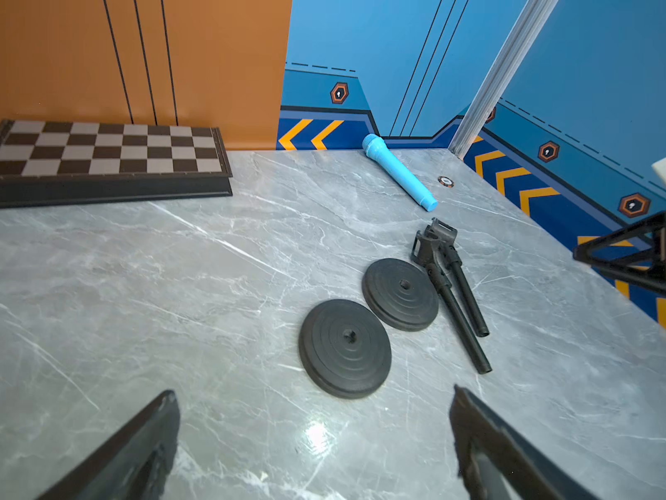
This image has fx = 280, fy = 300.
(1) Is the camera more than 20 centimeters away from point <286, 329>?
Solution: Yes
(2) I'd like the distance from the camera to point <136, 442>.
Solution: 6.7 centimeters
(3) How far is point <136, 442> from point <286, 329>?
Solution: 27.4 centimeters
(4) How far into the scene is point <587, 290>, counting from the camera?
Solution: 55.4 centimeters
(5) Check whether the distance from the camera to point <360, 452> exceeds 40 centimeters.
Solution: No
